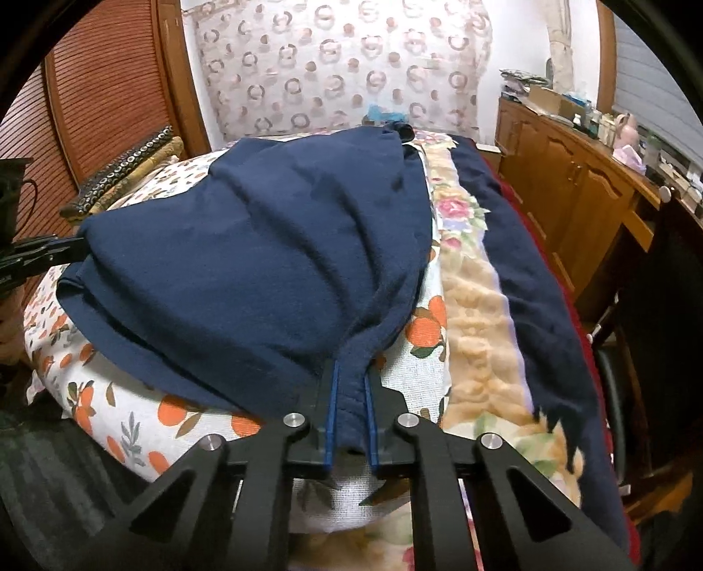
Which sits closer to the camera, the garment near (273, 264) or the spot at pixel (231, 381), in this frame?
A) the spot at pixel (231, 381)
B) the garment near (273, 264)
A
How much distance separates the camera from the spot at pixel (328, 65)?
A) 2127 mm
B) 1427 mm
B
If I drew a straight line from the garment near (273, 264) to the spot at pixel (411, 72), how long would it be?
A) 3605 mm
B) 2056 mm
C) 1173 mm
B
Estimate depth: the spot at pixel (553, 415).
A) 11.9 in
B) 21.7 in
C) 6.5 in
A
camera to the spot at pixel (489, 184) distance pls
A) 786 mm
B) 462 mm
A
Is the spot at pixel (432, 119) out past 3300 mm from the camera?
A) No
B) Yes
A
